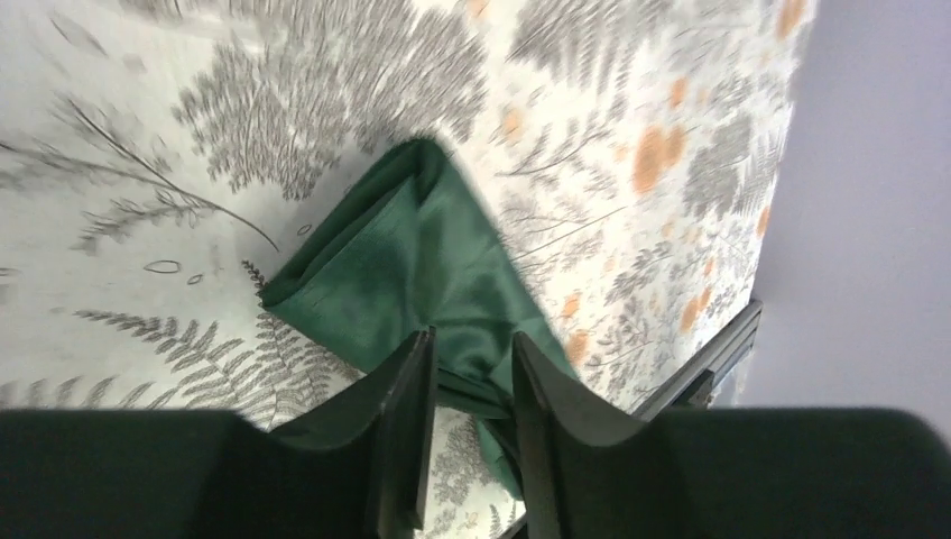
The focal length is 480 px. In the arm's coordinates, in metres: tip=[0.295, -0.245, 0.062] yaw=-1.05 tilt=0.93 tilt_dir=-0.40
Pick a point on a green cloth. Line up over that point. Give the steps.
Green cloth: at (400, 268)
Spot straight below the gripper: (370, 289)
Offset right in the picture ≈ 0.015 m
Offset up in the picture ≈ 0.004 m
Picture right, in the arm's axes = (cos(yaw), sin(yaw)) = (cos(-1.05), sin(-1.05)) = (0.498, -0.867)
Picture up, in the arm's axes = (-sin(yaw), cos(yaw)) = (0.867, 0.498)
Move = offset right × picture right + offset up × picture up = 0.015 × (0.498, -0.867) + 0.004 × (0.867, 0.498) = (0.011, -0.011) m
New position = tip + move = (0.295, -0.245) + (0.011, -0.011) = (0.306, -0.256) m
Distance to move = √(0.011² + (-0.011)²) = 0.016 m
Lined up before the move (within 0.02 m)? 0.016 < 0.02, so yes
